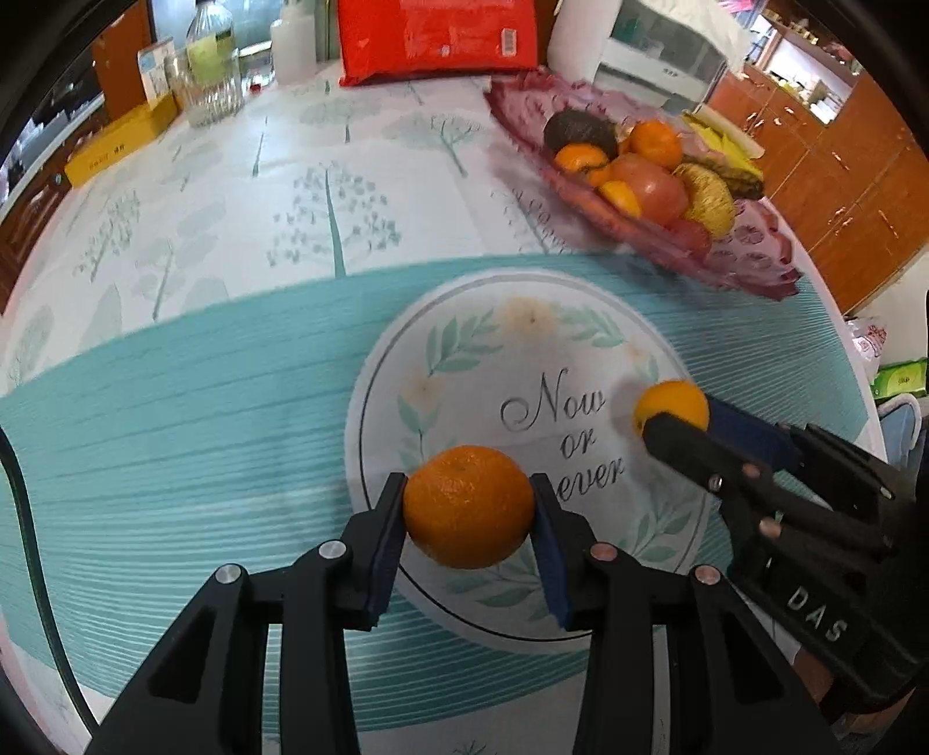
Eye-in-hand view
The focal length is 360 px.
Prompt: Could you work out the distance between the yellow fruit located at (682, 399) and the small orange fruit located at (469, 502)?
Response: about 97 millimetres

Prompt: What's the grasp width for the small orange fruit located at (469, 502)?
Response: about 38 millimetres

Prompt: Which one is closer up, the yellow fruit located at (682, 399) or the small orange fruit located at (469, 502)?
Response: the small orange fruit

